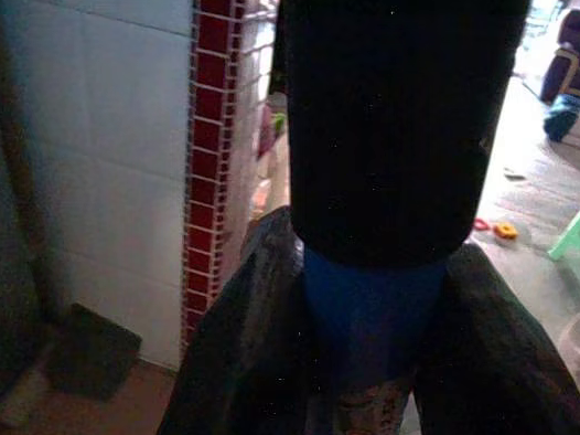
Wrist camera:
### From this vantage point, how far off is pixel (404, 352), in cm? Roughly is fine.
7 centimetres

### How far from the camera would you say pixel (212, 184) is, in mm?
746 millimetres

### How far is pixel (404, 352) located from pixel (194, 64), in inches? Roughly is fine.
26 inches

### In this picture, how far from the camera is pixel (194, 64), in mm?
657 millimetres

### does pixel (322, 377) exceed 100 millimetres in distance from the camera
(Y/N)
N

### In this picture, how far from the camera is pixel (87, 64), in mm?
718 millimetres

